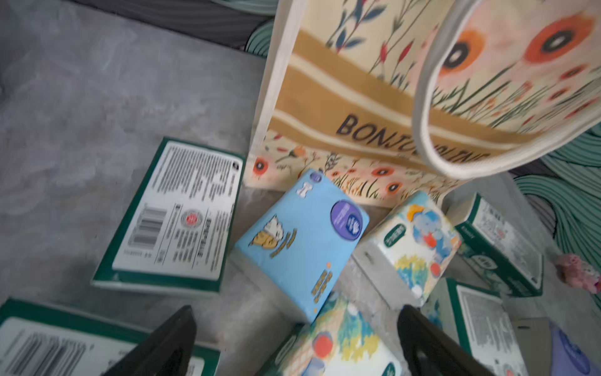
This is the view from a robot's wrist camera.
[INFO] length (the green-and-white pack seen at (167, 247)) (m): 0.14
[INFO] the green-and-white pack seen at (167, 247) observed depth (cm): 17
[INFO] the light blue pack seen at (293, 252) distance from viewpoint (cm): 21
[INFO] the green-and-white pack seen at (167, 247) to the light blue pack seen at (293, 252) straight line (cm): 11
